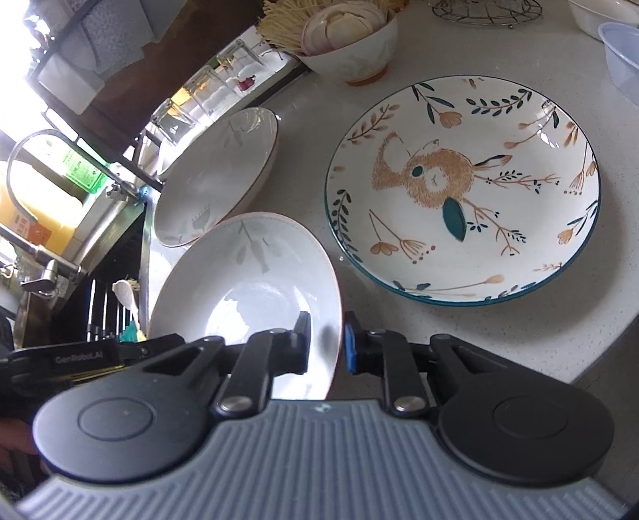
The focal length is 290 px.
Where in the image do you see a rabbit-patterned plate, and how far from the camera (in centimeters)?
[463, 192], 18.6 centimeters

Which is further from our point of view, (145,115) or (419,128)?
(145,115)

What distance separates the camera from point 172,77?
0.352 m

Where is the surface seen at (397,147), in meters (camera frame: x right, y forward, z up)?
(0.059, 0.221, 0.078)

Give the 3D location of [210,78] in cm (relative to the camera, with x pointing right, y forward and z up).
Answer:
(-17.4, 38.0, 25.8)

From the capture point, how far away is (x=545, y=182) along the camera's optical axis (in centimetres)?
14.3

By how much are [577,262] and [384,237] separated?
0.134 meters

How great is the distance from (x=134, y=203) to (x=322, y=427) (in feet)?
1.915

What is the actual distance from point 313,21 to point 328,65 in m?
0.050

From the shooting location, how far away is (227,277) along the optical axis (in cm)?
22.2

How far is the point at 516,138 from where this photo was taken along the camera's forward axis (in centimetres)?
16.4

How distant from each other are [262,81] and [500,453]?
1.546 feet

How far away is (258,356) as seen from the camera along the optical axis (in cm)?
7.5

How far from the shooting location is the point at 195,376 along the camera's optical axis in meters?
0.063

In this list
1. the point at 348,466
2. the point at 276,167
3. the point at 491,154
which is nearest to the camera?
the point at 348,466

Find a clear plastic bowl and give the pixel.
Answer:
(623, 55)

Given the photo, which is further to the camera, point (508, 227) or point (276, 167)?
point (276, 167)

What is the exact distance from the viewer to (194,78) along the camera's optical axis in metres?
0.374

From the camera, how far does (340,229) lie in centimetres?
18.3
